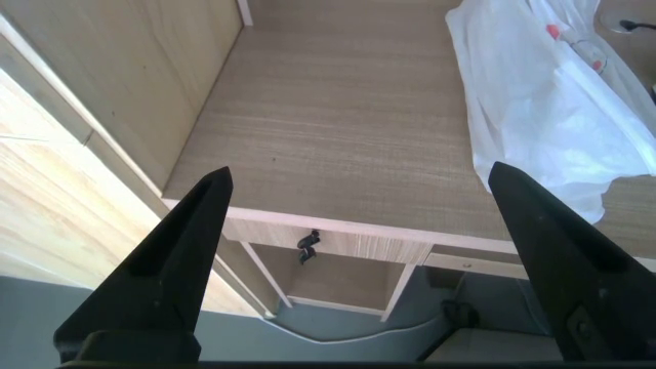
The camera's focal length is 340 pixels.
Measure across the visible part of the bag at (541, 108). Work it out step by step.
Real size: about 20.0 cm
Opposite edges: (468, 123), (645, 89)
Size in pixels = sqrt((645 - 468)^2 + (123 - 89)^2) = 180 px
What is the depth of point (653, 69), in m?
0.453
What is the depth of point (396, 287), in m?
0.649
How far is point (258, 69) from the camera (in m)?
0.477
